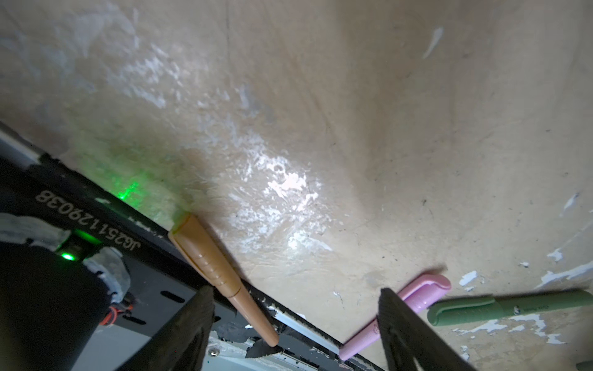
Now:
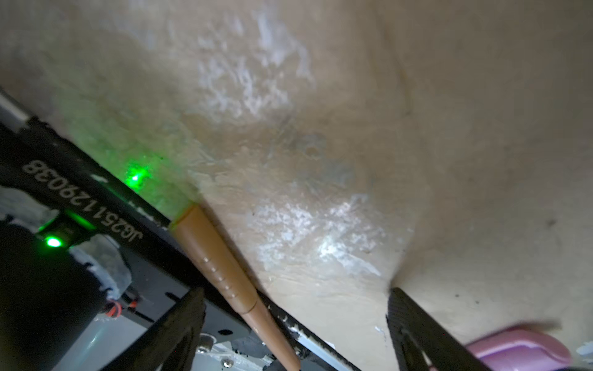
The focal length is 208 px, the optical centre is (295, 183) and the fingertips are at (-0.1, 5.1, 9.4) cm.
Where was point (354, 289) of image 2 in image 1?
[314, 264]
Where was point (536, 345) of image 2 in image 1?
[433, 282]
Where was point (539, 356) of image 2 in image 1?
[434, 289]
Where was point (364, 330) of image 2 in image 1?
[326, 296]
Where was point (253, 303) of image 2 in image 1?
[238, 288]
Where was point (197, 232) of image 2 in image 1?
[193, 235]
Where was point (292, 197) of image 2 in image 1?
[265, 201]
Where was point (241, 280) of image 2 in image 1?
[228, 270]
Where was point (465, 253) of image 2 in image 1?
[382, 226]
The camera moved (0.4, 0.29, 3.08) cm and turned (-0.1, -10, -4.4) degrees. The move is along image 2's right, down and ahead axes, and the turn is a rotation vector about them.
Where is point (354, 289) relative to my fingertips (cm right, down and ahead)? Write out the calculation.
In image 1: (314, 264)
Lens distortion: small
Without the rotation = (314, 264) rotated by (0.1, 10, 4.4) degrees = (345, 269)
Parallax in y = 269 − 289 = -20 px
Pixels from centre = 269 − 183 = 86 px
Depth = (focal length × move down − pixels from centre × move ahead) ÷ parallax = (208 × 0.29 − 86 × 3.08) ÷ (-20) = (60.32 − 264.88) ÷ (-20) = -204.56 ÷ (-20) = 10.2 cm
Right of the camera ≈ 2.9 cm
Down from the camera ≈ 4.9 cm
From the fingertips = (right, down, depth) − fingertips = (2.9, 4.9, 10.2) − (-0.1, 5.1, 9.4) = (3.0, -0.2, 0.8) cm
Between the fingers? maybe
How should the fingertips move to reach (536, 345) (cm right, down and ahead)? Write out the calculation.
In image 1: (433, 282)
Lens distortion: small
Without the rotation = (433, 282) rotated by (0.1, 10, 4.4) degrees = (483, 309)
Parallax in x = 483 − 536 = -53 px
Pixels from centre = 483 − 295 = 188 px
Depth = (focal length × move right − pixels from centre × move ahead) ÷ parallax = (208 × 0.4 − 188 × 3.08) ÷ (-53) = (83.2 − 579.04) ÷ (-53) = -495.84 ÷ (-53) = 9.4 cm
Right of the camera ≈ 10.9 cm
Down from the camera ≈ 6.8 cm
From the fingertips = (right, down, depth) − fingertips = (10.9, 6.8, 9.4) − (-0.1, 5.1, 9.4) = (11.0, 1.7, 0.0) cm
Between the fingers? no
